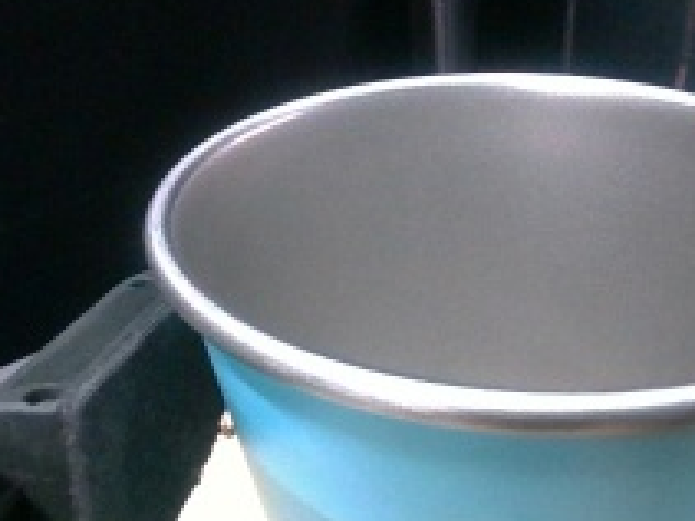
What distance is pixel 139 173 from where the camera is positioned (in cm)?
122.6

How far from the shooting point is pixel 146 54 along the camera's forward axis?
1179 mm

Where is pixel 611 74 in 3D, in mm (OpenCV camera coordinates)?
(517, -365, 1352)

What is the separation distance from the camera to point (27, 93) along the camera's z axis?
1081mm

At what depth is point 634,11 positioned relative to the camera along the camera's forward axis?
4.195 ft

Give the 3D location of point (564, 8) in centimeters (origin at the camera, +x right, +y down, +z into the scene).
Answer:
(42.8, -49.4, 136.4)

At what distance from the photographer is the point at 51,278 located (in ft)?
3.868

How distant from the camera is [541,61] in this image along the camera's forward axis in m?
1.448

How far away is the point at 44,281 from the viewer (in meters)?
1.176

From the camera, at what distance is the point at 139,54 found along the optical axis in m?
1.171

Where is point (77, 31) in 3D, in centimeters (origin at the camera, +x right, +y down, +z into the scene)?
(-39.1, -33.6, 110.3)

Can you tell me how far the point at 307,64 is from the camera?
4.514 feet
